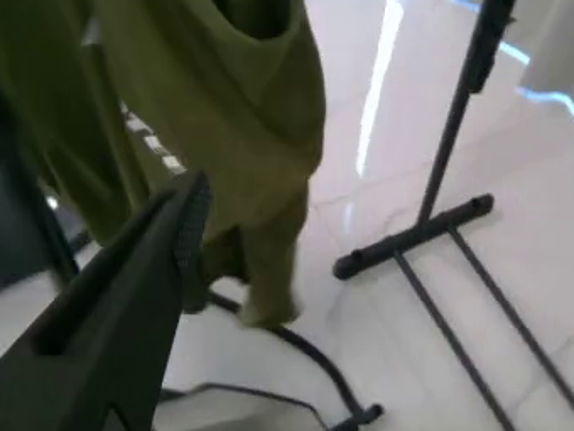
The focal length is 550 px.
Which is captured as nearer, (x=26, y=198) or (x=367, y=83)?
(x=26, y=198)

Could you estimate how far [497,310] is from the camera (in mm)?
1095

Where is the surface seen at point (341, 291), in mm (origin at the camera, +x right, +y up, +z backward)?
(116, -156, -1135)

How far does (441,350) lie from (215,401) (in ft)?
1.573

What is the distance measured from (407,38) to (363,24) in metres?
0.136

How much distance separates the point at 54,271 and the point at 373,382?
791mm

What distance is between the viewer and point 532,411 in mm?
984

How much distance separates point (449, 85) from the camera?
143.4 cm

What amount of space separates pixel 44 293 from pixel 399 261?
0.894 meters

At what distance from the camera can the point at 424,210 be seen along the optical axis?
3.569ft

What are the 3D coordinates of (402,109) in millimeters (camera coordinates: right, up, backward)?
(303, 280, -1396)

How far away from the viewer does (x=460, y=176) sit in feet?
4.194

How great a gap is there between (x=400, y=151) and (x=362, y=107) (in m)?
0.168

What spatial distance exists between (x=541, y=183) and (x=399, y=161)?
0.353 meters

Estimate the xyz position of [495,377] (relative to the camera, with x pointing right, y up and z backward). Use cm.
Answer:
(40.5, -31.6, -102.3)

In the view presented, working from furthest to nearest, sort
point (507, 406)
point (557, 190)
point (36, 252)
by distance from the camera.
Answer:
point (557, 190), point (507, 406), point (36, 252)

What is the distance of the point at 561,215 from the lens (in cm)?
120.9

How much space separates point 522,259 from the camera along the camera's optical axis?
115.3 centimetres

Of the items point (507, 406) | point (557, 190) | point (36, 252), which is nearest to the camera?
point (36, 252)

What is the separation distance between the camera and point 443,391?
1.016m

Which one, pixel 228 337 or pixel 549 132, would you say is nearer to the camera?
pixel 228 337

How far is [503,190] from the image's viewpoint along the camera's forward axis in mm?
1255

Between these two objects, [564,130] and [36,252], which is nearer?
[36,252]
